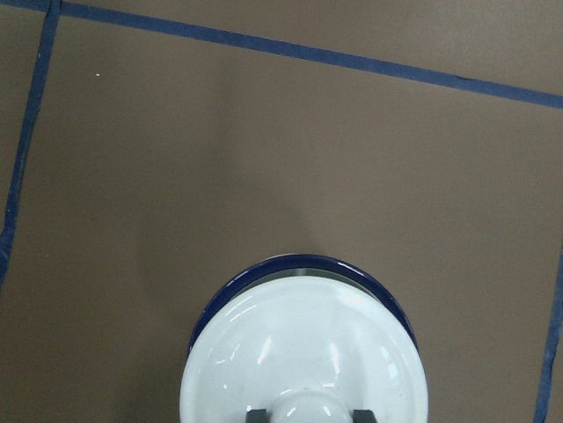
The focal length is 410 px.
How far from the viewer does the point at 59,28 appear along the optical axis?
0.294m

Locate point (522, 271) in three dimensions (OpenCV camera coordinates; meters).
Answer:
(0.177, 0.043, 0.300)

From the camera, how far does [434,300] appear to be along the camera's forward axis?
29.8 cm

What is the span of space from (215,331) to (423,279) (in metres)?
0.183

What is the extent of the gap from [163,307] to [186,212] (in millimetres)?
70

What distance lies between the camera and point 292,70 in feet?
0.980

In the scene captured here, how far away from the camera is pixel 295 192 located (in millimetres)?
297

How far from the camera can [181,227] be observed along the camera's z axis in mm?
294

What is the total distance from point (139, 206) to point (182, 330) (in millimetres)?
93

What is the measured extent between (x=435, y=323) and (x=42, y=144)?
12.23 inches

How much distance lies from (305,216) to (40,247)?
0.623 ft

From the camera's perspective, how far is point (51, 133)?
29.2cm

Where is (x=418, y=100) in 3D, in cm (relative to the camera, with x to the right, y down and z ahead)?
(10.0, -8.3, 30.0)

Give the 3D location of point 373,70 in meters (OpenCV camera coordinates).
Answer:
(0.067, -0.105, 0.300)

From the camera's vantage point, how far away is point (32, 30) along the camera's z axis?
0.962ft

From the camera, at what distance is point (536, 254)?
0.301 metres

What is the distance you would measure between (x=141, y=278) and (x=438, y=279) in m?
0.215

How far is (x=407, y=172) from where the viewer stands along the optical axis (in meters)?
0.299
